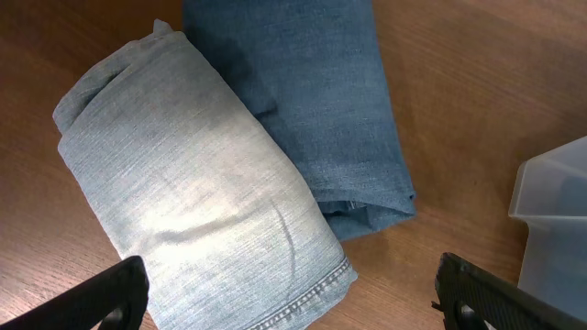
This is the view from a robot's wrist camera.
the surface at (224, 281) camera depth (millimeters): 218
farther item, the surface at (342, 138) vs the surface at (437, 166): surface at (437, 166)
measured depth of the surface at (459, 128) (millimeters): 314
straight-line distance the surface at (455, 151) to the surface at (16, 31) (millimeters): 477
